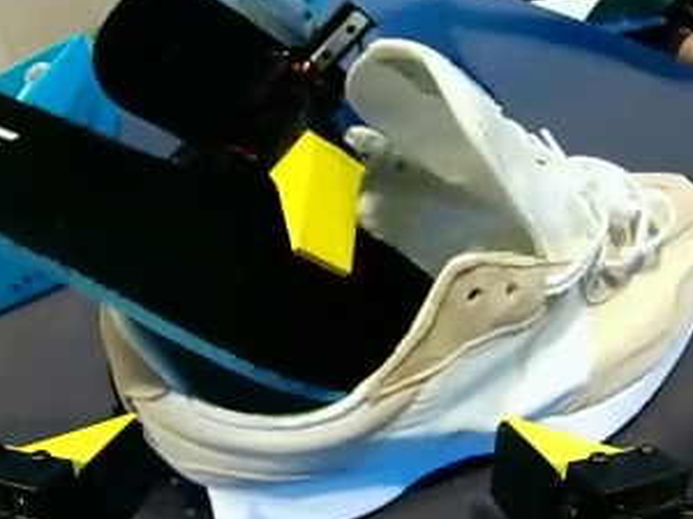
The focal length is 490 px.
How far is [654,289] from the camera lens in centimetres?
17.2

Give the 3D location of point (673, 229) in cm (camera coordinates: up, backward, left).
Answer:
(1.2, -18.1, -14.4)

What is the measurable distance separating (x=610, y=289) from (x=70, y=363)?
0.315 m

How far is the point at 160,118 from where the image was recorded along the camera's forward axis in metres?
0.199

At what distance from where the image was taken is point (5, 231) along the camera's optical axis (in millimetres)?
88

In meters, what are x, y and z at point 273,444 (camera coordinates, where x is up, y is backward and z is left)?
(-0.055, -0.137, 0.021)

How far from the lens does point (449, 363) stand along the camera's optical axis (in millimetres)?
137

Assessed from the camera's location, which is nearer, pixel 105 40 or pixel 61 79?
pixel 105 40

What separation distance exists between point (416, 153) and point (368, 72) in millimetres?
35

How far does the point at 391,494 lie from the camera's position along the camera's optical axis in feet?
0.595

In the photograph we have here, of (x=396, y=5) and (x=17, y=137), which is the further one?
(x=396, y=5)

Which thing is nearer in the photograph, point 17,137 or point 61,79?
point 17,137

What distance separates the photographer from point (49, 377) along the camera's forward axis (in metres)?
0.278

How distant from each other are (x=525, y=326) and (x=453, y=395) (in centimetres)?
3.0

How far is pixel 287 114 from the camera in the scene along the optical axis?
18.9 cm

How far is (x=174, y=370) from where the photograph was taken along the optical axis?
0.138 meters

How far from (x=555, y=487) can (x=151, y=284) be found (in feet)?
0.311

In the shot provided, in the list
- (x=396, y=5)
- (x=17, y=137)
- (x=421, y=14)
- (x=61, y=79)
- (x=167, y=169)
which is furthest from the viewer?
(x=396, y=5)

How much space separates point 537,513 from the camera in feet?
0.271

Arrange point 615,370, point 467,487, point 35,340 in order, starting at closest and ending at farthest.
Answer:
point 615,370 → point 467,487 → point 35,340

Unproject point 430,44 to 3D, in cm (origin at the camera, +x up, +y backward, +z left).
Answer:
(27.1, -57.3, -11.0)

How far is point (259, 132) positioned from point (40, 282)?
0.268 meters

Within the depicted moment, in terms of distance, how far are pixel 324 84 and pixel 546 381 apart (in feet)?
0.482
